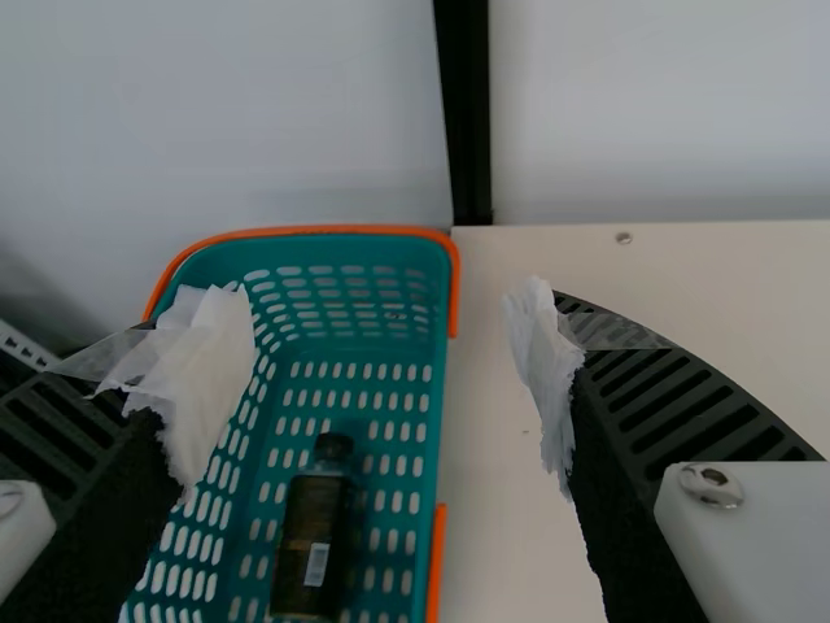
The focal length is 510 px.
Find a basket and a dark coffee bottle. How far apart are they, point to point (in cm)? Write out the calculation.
Basket: pixel (437, 396), depth ≈ 36.2 cm
Dark coffee bottle: pixel (304, 526), depth ≈ 45.6 cm
Gap across the image ≈ 17.9 cm
Depth gap = 45.6 - 36.2 = 9.4 cm
Total distance = √(gap across the image² + depth gap²) = √(17.9² + 9.4²) = 20.2 cm
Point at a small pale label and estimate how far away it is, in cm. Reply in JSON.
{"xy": [317, 565], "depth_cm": 43.6}
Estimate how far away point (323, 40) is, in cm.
43.9
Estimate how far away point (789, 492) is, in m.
0.065
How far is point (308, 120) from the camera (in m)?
0.507
